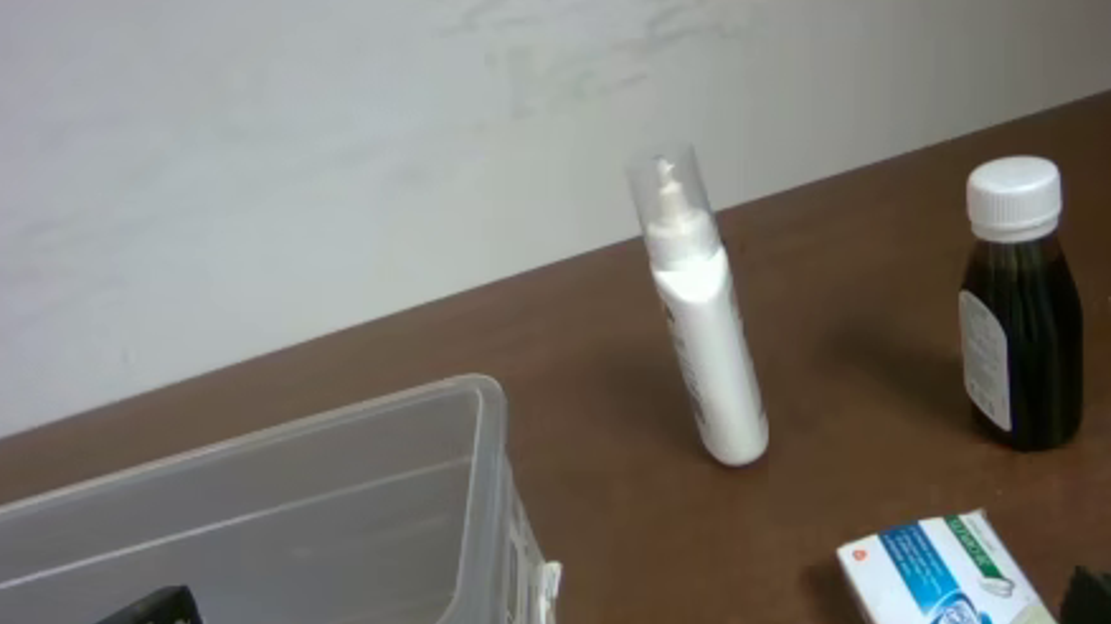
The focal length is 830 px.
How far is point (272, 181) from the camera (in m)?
0.599
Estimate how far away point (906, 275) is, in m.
0.467
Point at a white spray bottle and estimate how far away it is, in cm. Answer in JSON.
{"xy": [665, 181], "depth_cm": 33.7}
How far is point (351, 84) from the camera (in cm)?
57.3
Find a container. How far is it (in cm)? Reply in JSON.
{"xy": [338, 531], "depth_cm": 33.8}
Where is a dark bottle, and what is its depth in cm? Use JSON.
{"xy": [1020, 298], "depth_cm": 29.9}
